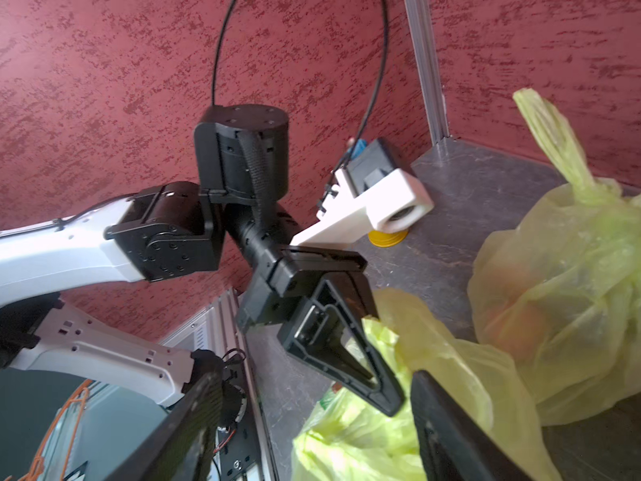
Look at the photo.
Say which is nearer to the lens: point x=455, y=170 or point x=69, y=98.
point x=69, y=98

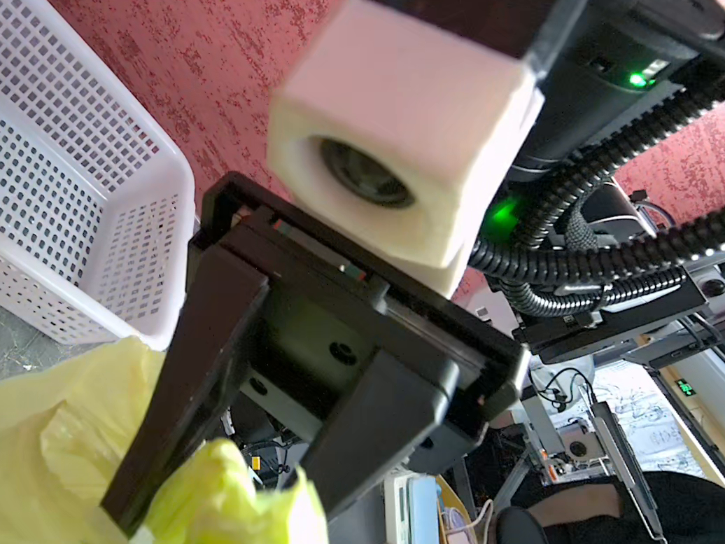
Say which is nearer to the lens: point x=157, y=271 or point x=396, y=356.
point x=396, y=356

